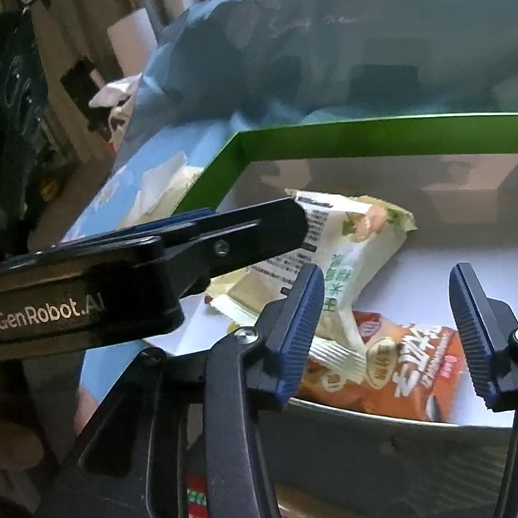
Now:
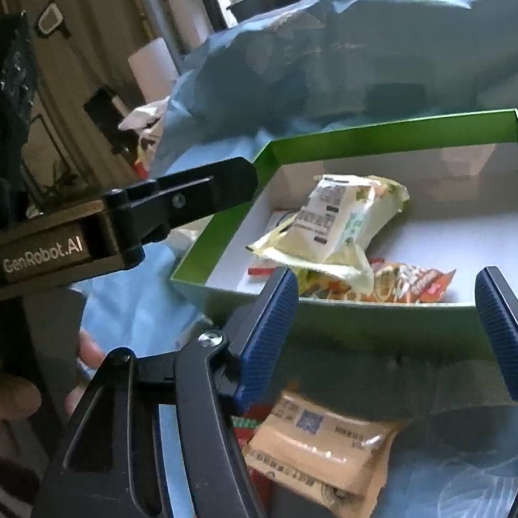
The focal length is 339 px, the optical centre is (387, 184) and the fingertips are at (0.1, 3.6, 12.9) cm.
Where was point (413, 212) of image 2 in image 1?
[414, 237]
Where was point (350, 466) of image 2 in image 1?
out of view
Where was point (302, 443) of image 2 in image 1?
out of view
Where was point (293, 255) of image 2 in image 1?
[253, 311]
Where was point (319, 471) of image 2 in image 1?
out of view
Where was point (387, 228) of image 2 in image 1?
[383, 269]
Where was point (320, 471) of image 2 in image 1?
out of view
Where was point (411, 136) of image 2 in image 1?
[418, 137]
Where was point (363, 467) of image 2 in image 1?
out of view
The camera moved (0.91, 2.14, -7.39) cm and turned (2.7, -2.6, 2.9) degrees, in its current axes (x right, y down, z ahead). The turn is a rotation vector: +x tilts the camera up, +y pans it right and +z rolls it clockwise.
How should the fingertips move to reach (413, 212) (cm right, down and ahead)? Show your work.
Match in image 1: (414, 237)
Lens distortion: small
Without the rotation = (414, 237) rotated by (-2.7, 2.6, -2.9) degrees = (433, 252)
Shift in y = 252 - 212 = 40 px
Pixels from centre = 252 - 184 = 68 px
Depth = (focal length * move down - pixels from centre * move ahead) / shift = (339 * 2.14 - 68 * (-7.39)) / 40 = (725.46 - (-502.52)) / 40 = 1227.98 / 40 = 30.7 cm
Right of the camera = (x - centre x) * depth / focal length = (413 - 387) * 30.7 / 339 = 2.4 cm
Down from the camera = (y - centre y) * depth / focal length = (212 - 184) * 30.7 / 339 = 2.5 cm
From the fingertips = (right, down, depth) - fingertips = (2.4, 2.5, 30.7) - (0.1, 3.6, 12.9) = (2.3, -1.1, 17.8) cm
Is that point where the fingertips would close? no
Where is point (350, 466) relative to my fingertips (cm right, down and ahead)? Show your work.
Match in image 1: out of view, so can't triangulate
Depth ≈ 12.7 cm
Right of the camera ≈ -1.9 cm
Down from the camera ≈ 14.4 cm
From the fingertips = (right, down, depth) - fingertips = (-1.9, 14.4, 12.7) - (0.1, 3.6, 12.9) = (-2.0, 10.8, -0.2) cm
Is that point where the fingertips would close? no
